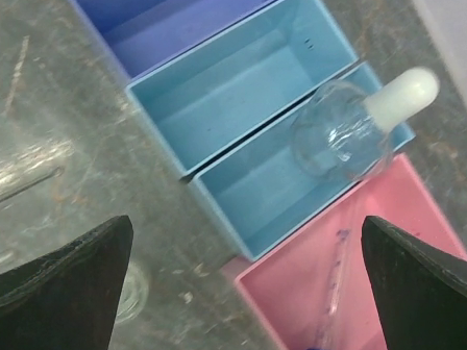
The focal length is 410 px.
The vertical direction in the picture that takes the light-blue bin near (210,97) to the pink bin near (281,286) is down.
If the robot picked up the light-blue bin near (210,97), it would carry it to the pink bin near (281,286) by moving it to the right in the frame.
